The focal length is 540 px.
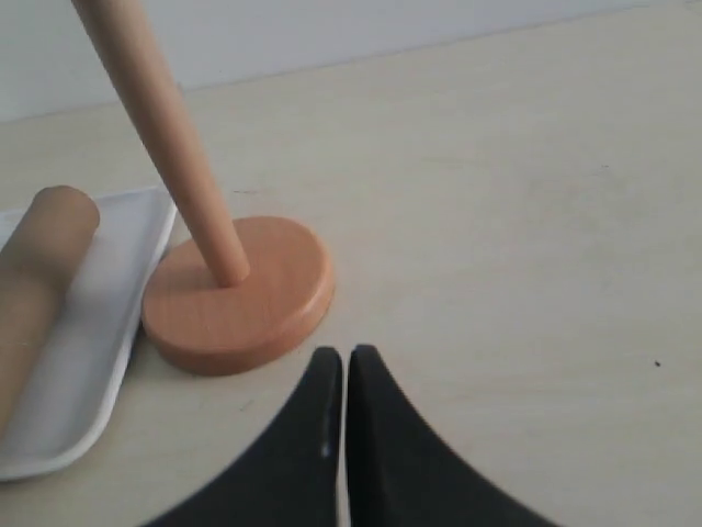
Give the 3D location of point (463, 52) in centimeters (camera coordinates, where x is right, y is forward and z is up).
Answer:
(12.6, 60.0, 20.9)

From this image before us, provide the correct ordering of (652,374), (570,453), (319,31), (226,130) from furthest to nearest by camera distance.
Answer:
(319,31)
(226,130)
(652,374)
(570,453)

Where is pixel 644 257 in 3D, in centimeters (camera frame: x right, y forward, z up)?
(18.1, 33.4, -1.0)

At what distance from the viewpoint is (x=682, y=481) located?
23.6 centimetres

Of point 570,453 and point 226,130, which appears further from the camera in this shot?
point 226,130

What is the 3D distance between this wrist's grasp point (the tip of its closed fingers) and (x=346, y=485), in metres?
0.02

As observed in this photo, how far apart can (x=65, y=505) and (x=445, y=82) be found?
0.47 m

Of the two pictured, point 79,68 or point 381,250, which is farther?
point 79,68

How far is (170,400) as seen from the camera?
320 mm

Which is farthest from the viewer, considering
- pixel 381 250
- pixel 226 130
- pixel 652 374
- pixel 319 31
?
pixel 319 31

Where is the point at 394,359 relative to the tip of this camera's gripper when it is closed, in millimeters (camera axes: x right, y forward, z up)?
(26, 192, -36)

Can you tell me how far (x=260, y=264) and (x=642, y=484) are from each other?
243 mm

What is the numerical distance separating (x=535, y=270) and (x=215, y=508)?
0.31 meters

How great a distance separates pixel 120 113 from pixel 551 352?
55.7 centimetres

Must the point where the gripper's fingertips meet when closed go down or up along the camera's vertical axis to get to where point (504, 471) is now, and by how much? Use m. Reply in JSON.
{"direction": "down", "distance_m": 0.075}

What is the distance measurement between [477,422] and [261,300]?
5.75 inches

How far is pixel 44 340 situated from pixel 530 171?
363 mm

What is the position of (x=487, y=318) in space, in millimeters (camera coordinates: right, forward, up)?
(82, 321, -46)

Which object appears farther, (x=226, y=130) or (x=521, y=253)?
(x=226, y=130)

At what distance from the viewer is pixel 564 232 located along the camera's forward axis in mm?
363

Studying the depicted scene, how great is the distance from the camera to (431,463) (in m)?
0.07

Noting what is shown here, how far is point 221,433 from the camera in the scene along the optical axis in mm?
297

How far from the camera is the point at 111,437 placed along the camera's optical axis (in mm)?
308

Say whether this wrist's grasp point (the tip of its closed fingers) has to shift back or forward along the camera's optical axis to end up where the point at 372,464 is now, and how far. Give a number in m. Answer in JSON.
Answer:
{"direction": "back", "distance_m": 0.046}

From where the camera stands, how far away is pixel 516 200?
39.6 cm

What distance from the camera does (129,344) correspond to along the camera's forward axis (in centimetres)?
34.8

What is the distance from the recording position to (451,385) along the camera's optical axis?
0.959ft
